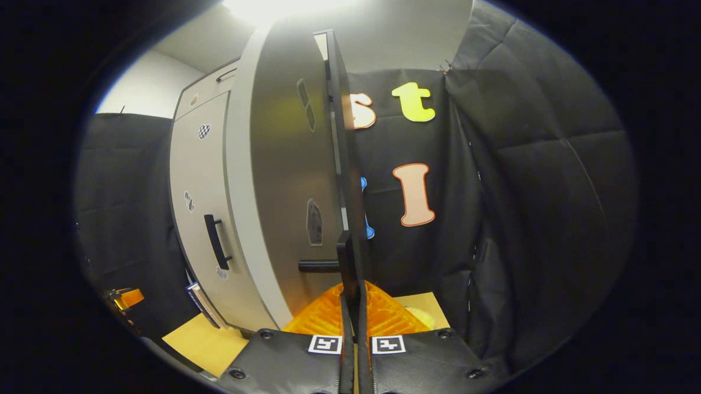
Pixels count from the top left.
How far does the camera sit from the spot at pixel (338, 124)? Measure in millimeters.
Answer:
~297 millimeters
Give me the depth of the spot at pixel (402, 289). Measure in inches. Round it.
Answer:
~32 inches
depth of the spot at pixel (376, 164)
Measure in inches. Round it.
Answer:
~31 inches
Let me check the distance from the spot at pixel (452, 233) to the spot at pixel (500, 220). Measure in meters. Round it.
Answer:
~0.25 meters
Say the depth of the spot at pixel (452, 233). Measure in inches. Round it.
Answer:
~30 inches
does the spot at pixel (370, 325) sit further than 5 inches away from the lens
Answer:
no
